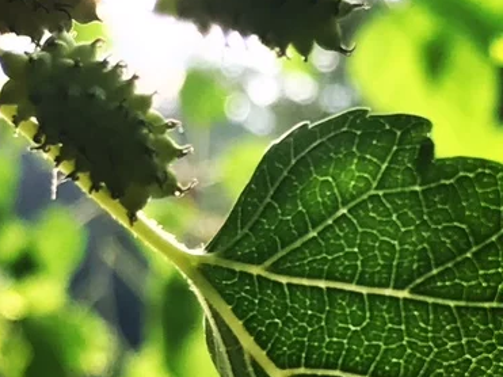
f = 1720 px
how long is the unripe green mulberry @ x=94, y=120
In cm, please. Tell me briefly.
About 1.7 centimeters, I think.

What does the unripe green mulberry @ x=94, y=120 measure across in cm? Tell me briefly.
roughly 0.9 centimeters

